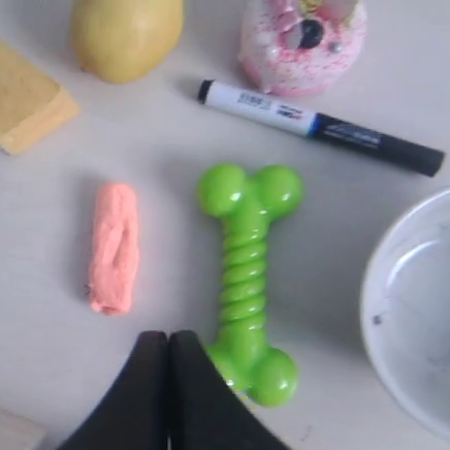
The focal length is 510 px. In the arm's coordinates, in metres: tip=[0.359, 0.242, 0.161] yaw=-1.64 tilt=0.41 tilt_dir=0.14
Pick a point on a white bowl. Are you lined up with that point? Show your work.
White bowl: pixel (427, 304)
Spot straight below the gripper: (187, 299)
Gap right in the picture ≈ 0.132 m
Gap up in the picture ≈ 0.002 m
Picture right, in the arm's axes = (cos(yaw), sin(yaw)) = (cos(-1.64), sin(-1.64)) = (-0.069, -0.998)
Picture up, in the arm's axes = (-sin(yaw), cos(yaw)) = (0.998, -0.069)
Move = gap right * picture right + gap up * picture up = 0.132 * (-0.069, -0.998) + 0.002 * (0.998, -0.069) = (-0.007, -0.132) m
New position = tip + move = (0.359, 0.242) + (-0.007, -0.132) = (0.352, 0.110) m
Distance to move = sqrt((-0.007)^2 + (-0.132)^2) = 0.132 m
Lined up (within 0.02 m)? 0.132 >= 0.02, so no
